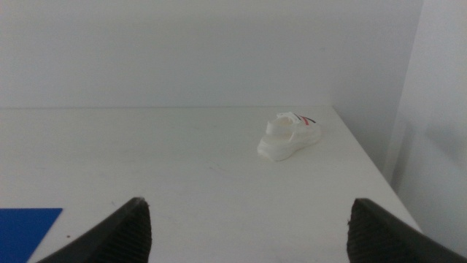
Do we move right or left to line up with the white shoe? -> Right
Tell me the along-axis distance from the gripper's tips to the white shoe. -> 35.0 centimeters
